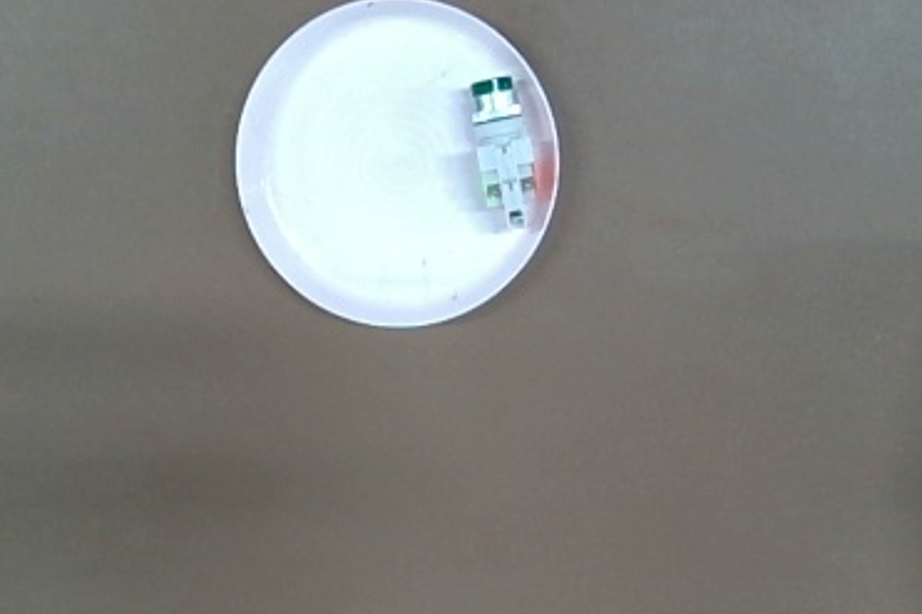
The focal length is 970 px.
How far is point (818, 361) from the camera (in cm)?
57.8
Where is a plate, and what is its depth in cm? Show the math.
Position in the image: (366, 212)
Edge pixels: (237, 162), (557, 162)
Apparent size = 557 − 237 = 320 px
True size ≈ 18.6 cm
Depth = focal length × true size ÷ apparent size = 970 × 18.6 ÷ 320 = 56.4 cm
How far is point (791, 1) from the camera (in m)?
0.53
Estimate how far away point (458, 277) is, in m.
0.58
